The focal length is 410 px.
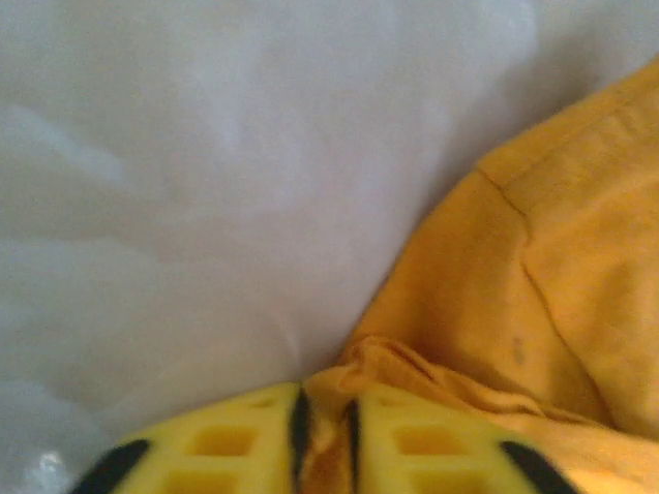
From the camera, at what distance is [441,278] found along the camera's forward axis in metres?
0.092

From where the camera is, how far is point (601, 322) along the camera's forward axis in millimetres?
96

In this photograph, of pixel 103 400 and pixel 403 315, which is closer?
pixel 103 400

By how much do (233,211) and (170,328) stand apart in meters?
0.023

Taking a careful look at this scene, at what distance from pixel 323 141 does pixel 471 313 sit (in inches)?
1.95

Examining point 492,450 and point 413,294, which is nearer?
point 492,450

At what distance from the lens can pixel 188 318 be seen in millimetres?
69

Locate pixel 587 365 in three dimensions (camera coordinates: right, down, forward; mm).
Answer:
(63, 29, 99)

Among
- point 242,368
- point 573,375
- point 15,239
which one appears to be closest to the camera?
point 15,239

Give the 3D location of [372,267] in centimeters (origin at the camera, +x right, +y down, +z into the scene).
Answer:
(0.9, 0.4, 8.9)

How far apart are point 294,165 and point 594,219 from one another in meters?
0.067

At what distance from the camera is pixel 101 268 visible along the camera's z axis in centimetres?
5.9

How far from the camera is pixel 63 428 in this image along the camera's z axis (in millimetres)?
64

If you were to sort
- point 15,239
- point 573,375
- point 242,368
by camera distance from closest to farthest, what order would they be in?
point 15,239 < point 242,368 < point 573,375

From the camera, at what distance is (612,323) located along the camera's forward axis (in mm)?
94

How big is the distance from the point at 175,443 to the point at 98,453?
0.018 meters

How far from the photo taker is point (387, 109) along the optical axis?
7.6cm

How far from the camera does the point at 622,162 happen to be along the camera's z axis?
3.39 inches

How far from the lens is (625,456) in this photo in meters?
0.094

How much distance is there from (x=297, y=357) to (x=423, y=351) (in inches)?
1.13

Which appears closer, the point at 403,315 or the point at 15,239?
the point at 15,239

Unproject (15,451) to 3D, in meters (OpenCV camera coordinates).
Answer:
(-0.049, 0.032, 0.061)

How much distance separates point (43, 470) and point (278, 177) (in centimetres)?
6.2
